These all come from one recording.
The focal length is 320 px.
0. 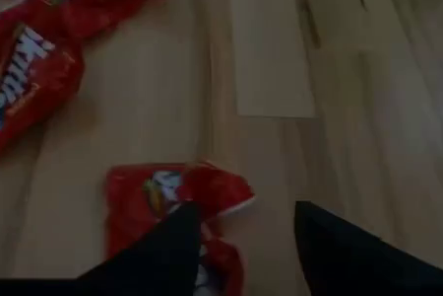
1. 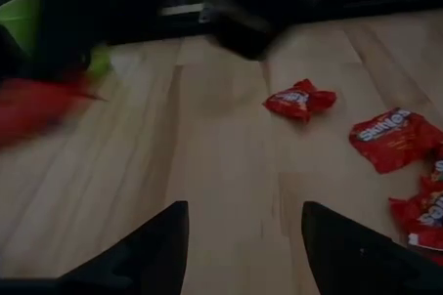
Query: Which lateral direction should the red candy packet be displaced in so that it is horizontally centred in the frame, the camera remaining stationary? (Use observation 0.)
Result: right
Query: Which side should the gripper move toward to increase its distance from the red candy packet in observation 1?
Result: left
